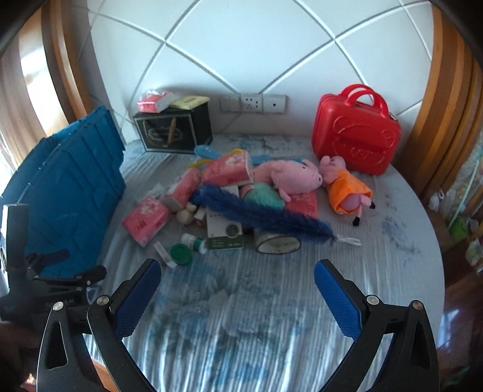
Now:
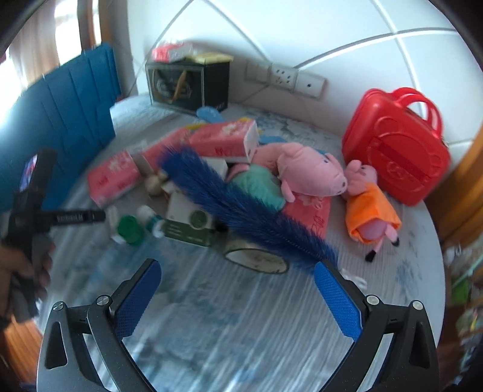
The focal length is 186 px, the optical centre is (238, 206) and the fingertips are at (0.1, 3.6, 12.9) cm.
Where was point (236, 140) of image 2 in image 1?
[241, 170]
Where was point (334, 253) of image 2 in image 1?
[328, 227]
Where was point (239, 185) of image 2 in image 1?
[252, 200]
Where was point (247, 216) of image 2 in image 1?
[264, 218]
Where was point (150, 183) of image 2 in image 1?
[184, 216]
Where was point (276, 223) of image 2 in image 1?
[285, 217]
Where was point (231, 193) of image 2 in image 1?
[250, 206]
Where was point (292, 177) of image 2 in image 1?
[285, 185]
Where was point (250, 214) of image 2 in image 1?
[266, 216]
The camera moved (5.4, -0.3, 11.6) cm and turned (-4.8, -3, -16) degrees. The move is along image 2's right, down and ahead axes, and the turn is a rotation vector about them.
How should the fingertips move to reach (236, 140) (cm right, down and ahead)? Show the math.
Same point in image 1: (241, 170)
Lens distortion: small
Without the rotation = (241, 170) rotated by (4.8, 3, 16) degrees = (263, 157)
Shift in x = 263 − 236 = 27 px
Pixels from centre = 263 − 238 = 25 px
Depth = (focal length × move right − pixels from centre × move ahead) ÷ shift = (186 × 5.4 − 25 × 11.6) ÷ 27 = (1004.4 − 290) ÷ 27 = 714.4 ÷ 27 = 26.5 cm
Right of the camera ≈ -0.2 cm
Down from the camera ≈ -9.8 cm
Offset = (right, down, depth) − fingertips = (-0.2, -9.8, 26.5) − (0.1, 3.6, 12.9) = (-0.3, -13.4, 13.6) cm
Between the fingers? no
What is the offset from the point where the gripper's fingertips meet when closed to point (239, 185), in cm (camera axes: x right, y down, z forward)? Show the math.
Same point in image 1: (252, 200)
Lens distortion: small
Without the rotation = (252, 200) rotated by (4.8, 3, 16) degrees = (265, 190)
Shift in x = 265 − 239 = 26 px
Pixels from centre = 265 − 238 = 27 px
Depth = (focal length × move right − pixels from centre × move ahead) ÷ shift = (186 × 5.4 − 27 × 11.6) ÷ 26 = (1004.4 − 313.2) ÷ 26 = 691.2 ÷ 26 = 26.6 cm
Right of the camera = (x − centre x) × depth ÷ focal length = (239 − 238) × 26.6 ÷ 186 = 0.1 cm
Down from the camera = (y − centre y) × depth ÷ focal length = (185 − 206) × 26.6 ÷ 186 = -3.0 cm
Offset = (right, down, depth) − fingertips = (0.1, -3.0, 26.6) − (0.1, 3.6, 12.9) = (0.0, -6.6, 13.7) cm
Between the fingers? no
